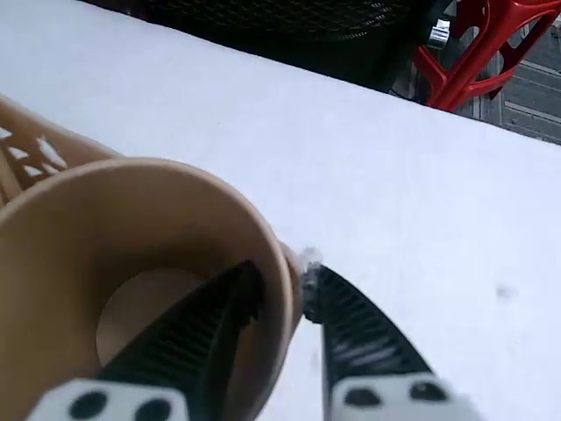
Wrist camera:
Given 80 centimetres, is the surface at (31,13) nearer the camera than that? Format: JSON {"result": true}
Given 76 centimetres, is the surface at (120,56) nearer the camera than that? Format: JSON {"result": true}
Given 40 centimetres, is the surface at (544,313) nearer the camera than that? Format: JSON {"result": true}
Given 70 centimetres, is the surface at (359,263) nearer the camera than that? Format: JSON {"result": true}
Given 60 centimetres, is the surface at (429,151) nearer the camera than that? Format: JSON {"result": true}
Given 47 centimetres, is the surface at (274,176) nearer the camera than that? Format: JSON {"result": true}
